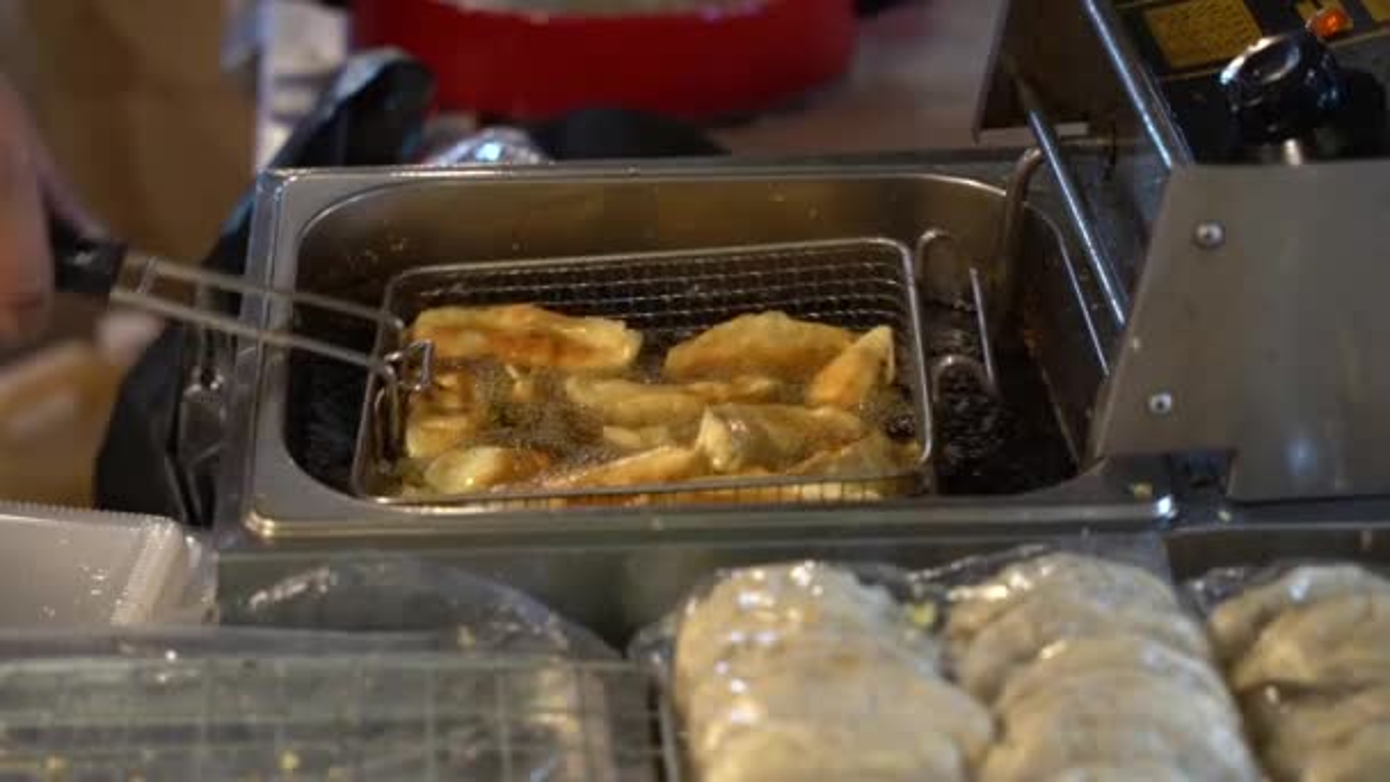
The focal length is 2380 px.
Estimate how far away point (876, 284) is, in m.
0.940
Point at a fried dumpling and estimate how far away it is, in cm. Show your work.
Pixel: (529, 337)
Edge pixels: (412, 328), (641, 348)
Apparent size = sqrt((641 - 412)^2 + (348 - 328)^2) = 230 px
Real size ≈ 8.7 cm
Distance = focal length * real size / apparent size = 2380 * 8.7 / 230 = 90.0 cm
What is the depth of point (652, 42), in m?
1.211
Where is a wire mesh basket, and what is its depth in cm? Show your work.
Pixel: (664, 325)
Edge pixels: (371, 380), (920, 330)
Apparent size = sqrt((920 - 371)^2 + (380 - 330)^2) = 551 px
Real size ≈ 21.8 cm
Distance = focal length * real size / apparent size = 2380 * 21.8 / 551 = 94.2 cm
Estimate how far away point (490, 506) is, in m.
0.808
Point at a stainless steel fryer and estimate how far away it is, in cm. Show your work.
Pixel: (677, 213)
Edge pixels: (218, 371), (1103, 323)
Apparent size = sqrt((1103 - 218)^2 + (371 - 323)^2) = 886 px
Real size ≈ 34.8 cm
Distance = focal length * real size / apparent size = 2380 * 34.8 / 886 = 93.5 cm
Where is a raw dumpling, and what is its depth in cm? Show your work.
Pixel: (833, 698)
Edge pixels: (689, 693), (988, 712)
Apparent size = sqrt((988 - 689)^2 + (712 - 693)^2) = 300 px
Real size ≈ 9.0 cm
Distance = focal length * real size / apparent size = 2380 * 9.0 / 300 = 71.4 cm
